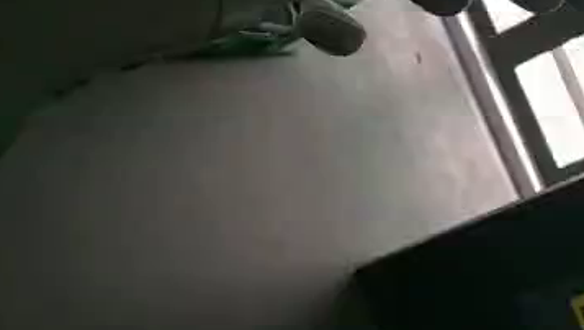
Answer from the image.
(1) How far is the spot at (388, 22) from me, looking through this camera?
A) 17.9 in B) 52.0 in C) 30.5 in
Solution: C)
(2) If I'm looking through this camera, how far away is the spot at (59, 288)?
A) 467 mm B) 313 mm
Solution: B)
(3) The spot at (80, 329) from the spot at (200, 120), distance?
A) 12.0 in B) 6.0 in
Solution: B)
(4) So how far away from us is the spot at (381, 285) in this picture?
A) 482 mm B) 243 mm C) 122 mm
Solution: A)
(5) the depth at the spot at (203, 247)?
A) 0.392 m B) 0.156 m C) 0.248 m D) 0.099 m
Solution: A)
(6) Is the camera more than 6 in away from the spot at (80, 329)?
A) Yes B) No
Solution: A)
